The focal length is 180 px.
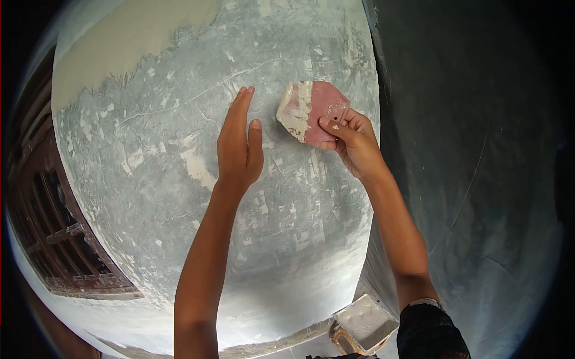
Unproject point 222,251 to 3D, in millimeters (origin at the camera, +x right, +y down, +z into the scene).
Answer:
(-103, 108, 268)

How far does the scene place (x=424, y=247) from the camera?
262mm

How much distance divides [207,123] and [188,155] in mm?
76

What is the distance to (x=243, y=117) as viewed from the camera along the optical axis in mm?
240

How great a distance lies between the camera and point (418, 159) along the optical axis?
410 mm

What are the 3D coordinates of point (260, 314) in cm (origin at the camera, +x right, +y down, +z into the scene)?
(-11.7, 56.9, 65.0)

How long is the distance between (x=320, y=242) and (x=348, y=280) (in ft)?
1.271

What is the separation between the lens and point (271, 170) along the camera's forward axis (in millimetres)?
413

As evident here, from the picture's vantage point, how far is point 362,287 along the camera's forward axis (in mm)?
1513

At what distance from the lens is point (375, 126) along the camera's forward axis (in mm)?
463

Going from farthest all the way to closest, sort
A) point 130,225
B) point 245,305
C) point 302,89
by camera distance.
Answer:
1. point 245,305
2. point 130,225
3. point 302,89

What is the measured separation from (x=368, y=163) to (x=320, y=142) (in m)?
0.081

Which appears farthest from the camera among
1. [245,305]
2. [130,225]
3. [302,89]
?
[245,305]

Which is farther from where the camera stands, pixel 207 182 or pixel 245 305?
pixel 245 305

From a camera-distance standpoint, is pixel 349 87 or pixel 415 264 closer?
pixel 415 264

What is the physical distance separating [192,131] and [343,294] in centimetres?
98.8

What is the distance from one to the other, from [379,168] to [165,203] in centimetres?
43.2

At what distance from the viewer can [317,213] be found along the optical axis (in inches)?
20.10

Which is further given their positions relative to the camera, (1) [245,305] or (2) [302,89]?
(1) [245,305]

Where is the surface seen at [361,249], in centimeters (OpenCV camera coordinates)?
(30.4, 26.7, 67.7)

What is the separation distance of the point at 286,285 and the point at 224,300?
24.1 cm

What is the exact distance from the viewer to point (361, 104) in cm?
42.0

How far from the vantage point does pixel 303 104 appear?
0.257m
